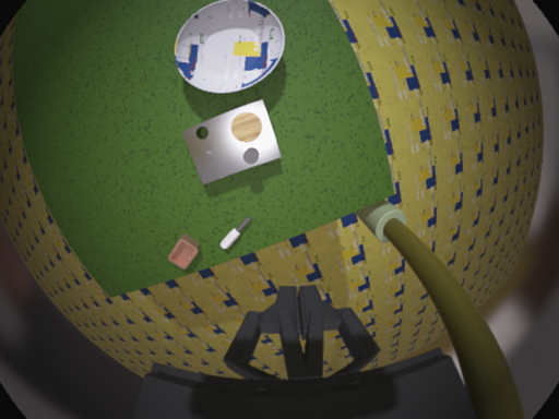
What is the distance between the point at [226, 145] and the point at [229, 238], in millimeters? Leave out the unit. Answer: 191
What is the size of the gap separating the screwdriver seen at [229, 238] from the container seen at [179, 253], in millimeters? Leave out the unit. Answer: 53
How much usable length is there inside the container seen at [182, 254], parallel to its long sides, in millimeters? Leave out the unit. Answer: 67
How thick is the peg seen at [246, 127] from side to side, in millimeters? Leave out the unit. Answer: 52
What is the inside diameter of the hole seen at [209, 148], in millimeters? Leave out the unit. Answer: 16
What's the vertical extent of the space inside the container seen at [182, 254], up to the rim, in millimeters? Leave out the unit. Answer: 15
